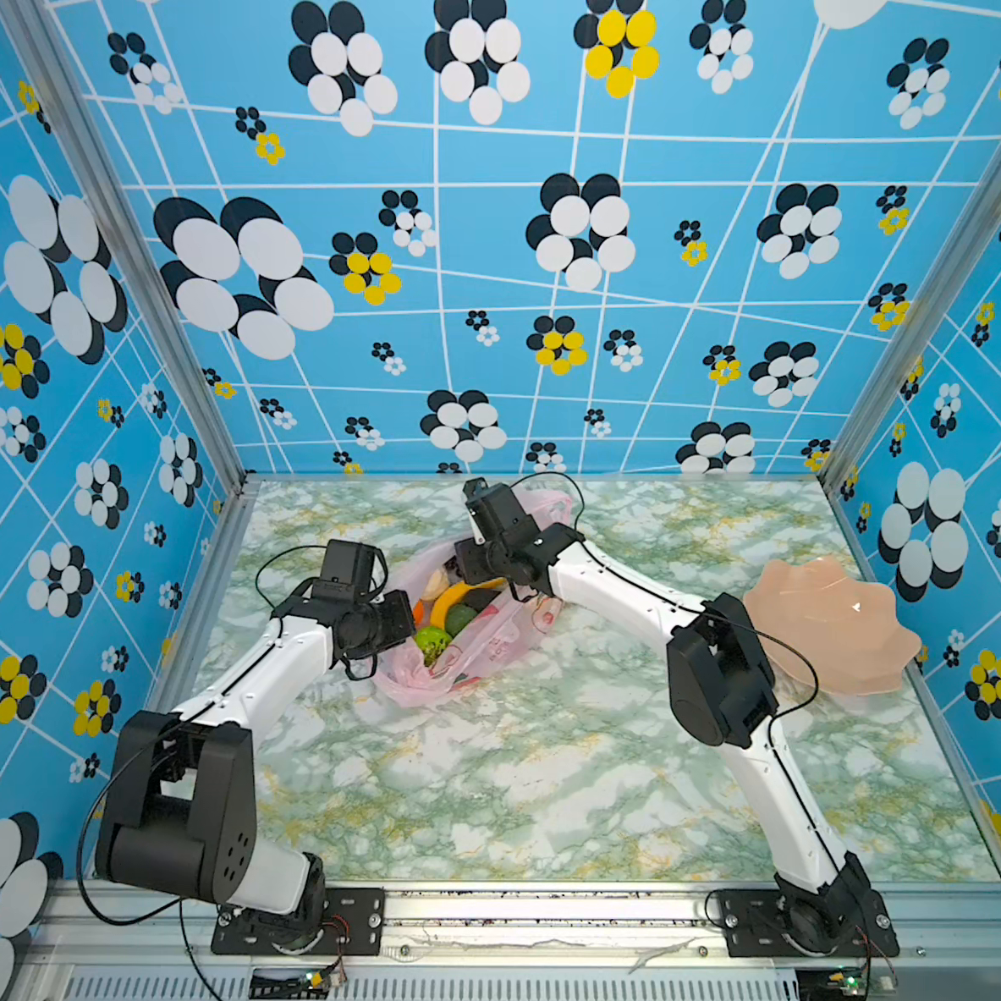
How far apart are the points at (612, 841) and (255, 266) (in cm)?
96.1
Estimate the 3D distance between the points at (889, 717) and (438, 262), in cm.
95.3
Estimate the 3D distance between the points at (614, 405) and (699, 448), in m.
0.204
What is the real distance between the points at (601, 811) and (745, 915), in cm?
20.0
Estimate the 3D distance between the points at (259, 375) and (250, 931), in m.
0.832
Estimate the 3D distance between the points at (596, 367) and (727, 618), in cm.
61.3
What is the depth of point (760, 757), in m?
0.611
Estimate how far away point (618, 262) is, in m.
0.940
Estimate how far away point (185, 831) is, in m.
0.435
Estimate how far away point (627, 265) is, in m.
0.943
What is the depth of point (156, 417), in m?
1.002
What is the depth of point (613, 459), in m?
1.241
